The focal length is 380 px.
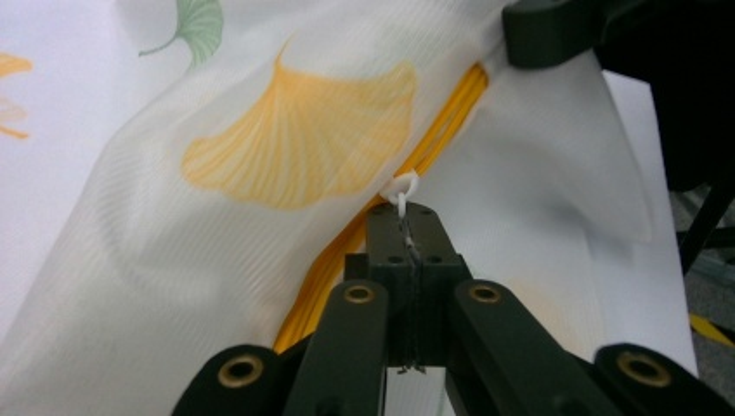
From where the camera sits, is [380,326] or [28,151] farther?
[28,151]

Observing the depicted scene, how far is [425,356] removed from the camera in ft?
0.262

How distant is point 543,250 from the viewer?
144 mm

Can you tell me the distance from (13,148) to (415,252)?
0.525 feet

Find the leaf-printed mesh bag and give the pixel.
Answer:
(286, 148)

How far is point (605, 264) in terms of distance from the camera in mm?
146

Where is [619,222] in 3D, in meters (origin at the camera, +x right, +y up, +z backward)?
(0.100, -0.006, -0.149)

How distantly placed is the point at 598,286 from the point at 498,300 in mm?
102

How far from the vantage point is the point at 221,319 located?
0.315ft

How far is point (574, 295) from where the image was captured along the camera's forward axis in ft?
0.453

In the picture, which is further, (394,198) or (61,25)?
(61,25)

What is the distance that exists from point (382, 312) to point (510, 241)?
9.5 centimetres

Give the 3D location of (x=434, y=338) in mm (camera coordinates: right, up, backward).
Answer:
(14, -27, -79)

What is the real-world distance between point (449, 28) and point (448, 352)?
0.083m

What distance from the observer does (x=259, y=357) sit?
6.0 centimetres

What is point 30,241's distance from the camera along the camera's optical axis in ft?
0.395

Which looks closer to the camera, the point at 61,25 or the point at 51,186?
the point at 51,186

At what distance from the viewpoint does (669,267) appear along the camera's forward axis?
15.0 cm
